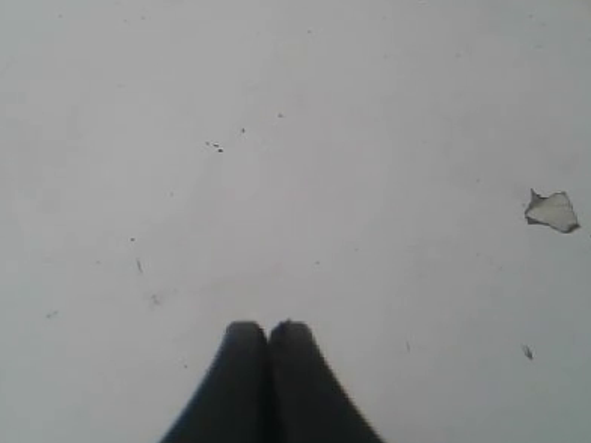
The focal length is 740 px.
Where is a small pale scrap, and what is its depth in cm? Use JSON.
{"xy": [552, 211], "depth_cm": 29.4}
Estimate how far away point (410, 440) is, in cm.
22.6
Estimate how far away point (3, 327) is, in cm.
24.7
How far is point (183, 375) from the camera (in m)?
0.238
